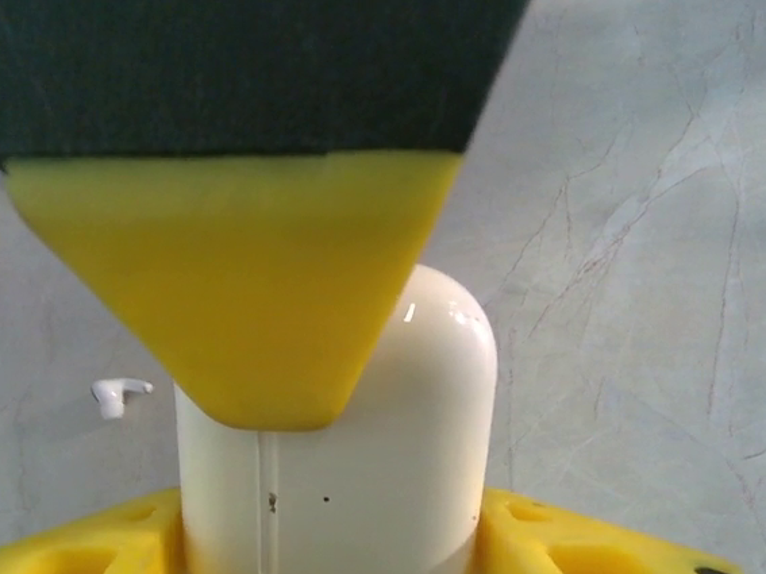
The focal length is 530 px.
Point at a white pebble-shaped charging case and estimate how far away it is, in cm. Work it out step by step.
Position in the image: (347, 450)
Edge pixels: (180, 466), (488, 447)
Size in pixels = sqrt((488 - 180)^2 + (466 - 447)^2) = 309 px
Physical size ≈ 4.0 cm
Depth = focal length * physical size / size in pixels = 530 * 4.0 / 309 = 6.9 cm
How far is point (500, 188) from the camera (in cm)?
26.6
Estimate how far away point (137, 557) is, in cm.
6.3
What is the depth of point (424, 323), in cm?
6.3
